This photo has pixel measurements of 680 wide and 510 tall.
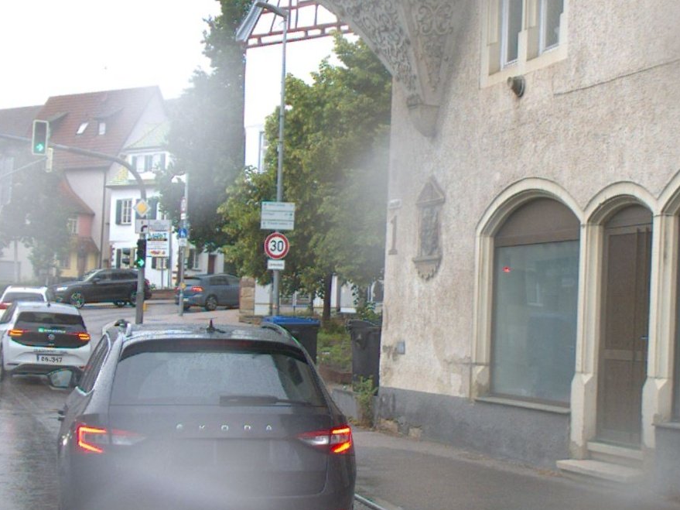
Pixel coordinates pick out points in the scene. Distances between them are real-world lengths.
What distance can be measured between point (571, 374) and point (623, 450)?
1.67m

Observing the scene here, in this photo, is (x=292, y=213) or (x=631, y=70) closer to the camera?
(x=631, y=70)

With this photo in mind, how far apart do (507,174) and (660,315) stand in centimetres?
335

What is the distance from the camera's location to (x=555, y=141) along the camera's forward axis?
42.2ft

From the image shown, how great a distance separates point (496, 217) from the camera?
14176 mm

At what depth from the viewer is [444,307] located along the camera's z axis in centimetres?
1522

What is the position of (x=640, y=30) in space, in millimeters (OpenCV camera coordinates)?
(2787, -1984, 11540)

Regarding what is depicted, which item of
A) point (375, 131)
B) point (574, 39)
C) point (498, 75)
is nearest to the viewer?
point (574, 39)

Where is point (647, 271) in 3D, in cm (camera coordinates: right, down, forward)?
(286, 14, 1153)

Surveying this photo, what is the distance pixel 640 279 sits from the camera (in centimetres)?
1153

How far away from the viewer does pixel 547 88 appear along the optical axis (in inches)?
516

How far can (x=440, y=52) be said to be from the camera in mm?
15273

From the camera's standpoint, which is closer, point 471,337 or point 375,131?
point 471,337

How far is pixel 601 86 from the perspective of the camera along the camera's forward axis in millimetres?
12129

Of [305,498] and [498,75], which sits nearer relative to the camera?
[305,498]

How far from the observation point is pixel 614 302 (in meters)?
12.0

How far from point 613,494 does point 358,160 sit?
1749 cm

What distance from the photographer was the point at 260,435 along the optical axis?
6657mm

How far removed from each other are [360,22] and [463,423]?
499 centimetres

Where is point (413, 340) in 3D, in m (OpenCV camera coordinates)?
(0.95, 1.06, 16.05)

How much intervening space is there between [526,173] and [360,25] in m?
3.55

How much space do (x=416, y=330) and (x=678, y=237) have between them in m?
5.56

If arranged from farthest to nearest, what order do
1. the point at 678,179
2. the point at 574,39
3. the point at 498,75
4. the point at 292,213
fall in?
1. the point at 292,213
2. the point at 498,75
3. the point at 574,39
4. the point at 678,179
